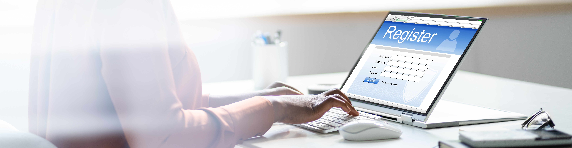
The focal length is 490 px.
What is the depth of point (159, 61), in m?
0.740
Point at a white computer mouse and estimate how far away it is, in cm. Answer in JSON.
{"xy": [369, 130], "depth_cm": 80.5}
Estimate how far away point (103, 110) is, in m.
0.798
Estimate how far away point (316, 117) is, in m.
0.896
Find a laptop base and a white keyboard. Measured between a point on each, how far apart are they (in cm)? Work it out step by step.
Laptop base: pixel (450, 115), depth ≈ 96.8 cm
White keyboard: pixel (336, 120), depth ≈ 92.6 cm
Gap across the image ≈ 23.2 cm
Depth gap = 96.8 - 92.6 = 4.2 cm
Distance = √(gap across the image² + depth gap²) = √(23.2² + 4.2²) = 23.6 cm
